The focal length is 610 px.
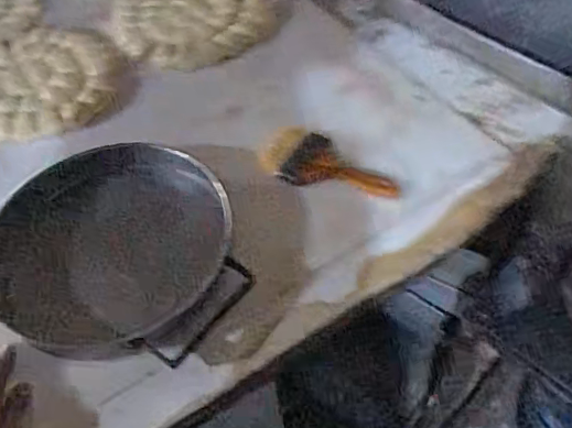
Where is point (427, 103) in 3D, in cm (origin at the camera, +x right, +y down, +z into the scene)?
(22.5, -17.6, 97.0)

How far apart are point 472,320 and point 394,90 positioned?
0.42 m

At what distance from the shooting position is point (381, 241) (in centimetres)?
82.1

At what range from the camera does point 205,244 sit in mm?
825

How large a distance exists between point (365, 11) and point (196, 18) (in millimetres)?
310

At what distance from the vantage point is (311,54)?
106.6 cm

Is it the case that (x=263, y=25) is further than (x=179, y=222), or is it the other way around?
(x=263, y=25)

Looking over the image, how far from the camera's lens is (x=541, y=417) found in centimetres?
139.8

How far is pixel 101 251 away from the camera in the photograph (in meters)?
0.83

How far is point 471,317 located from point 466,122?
0.35m

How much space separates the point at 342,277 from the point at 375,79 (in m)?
0.39

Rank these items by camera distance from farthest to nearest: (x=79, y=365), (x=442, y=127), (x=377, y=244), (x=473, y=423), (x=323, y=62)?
(x=473, y=423) → (x=323, y=62) → (x=442, y=127) → (x=377, y=244) → (x=79, y=365)

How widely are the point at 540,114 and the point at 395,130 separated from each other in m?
0.22

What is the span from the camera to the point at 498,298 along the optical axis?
1.01m

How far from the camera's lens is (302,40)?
1.06m

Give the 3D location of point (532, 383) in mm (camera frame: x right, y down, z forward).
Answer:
(568, 390, 1405)

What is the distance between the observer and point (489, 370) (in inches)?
57.33

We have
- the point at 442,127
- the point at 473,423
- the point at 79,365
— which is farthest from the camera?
the point at 473,423

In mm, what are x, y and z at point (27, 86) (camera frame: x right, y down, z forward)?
(-430, -213, 1029)

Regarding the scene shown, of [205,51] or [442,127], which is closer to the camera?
[442,127]

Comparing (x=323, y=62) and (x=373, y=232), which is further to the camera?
(x=323, y=62)

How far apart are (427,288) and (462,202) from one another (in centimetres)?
37.1

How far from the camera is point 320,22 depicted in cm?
106.2
